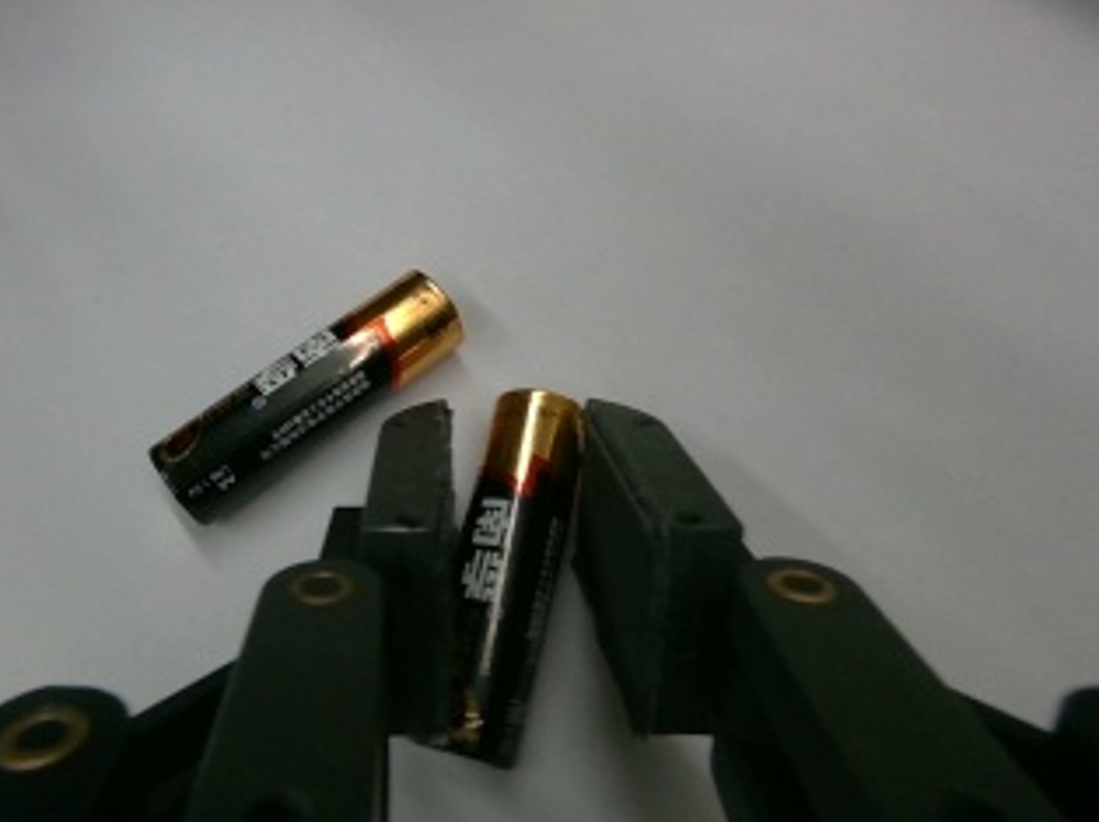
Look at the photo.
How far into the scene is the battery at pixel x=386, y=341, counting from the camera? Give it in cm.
11.6 cm

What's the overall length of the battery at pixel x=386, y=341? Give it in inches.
2.0 in

